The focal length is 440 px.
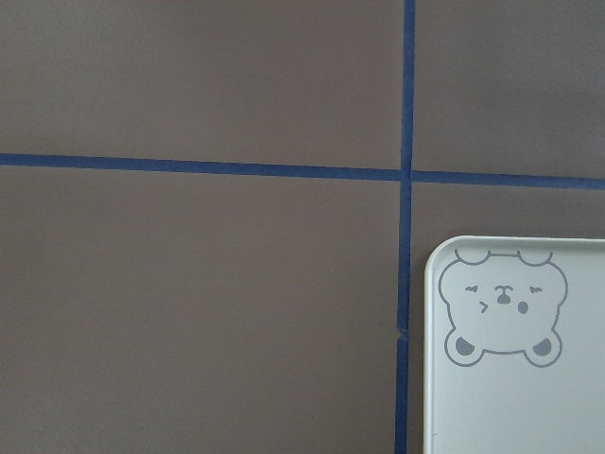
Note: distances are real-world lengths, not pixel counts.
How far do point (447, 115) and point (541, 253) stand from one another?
144mm

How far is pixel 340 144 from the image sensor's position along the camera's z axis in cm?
38.0

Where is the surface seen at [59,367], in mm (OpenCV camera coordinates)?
(-200, 113, 360)

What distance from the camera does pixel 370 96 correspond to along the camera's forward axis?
0.38 metres

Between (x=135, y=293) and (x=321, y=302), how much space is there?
0.15 metres

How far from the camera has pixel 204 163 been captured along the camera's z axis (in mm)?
374

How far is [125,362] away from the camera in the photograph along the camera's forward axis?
0.36 meters

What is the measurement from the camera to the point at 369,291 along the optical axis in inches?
14.71

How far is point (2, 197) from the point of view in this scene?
0.37 m

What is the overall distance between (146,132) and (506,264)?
327 millimetres

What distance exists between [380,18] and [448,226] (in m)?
0.19

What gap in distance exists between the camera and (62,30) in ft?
1.23

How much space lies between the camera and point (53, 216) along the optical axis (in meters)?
0.37

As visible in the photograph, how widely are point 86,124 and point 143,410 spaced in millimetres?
244

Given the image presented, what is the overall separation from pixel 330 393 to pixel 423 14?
33.9cm

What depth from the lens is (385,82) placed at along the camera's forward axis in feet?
1.26

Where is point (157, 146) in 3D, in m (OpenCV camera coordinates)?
(-0.124, -0.071, 0.374)

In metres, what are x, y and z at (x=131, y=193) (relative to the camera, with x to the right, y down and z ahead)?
(-0.144, -0.030, 0.371)
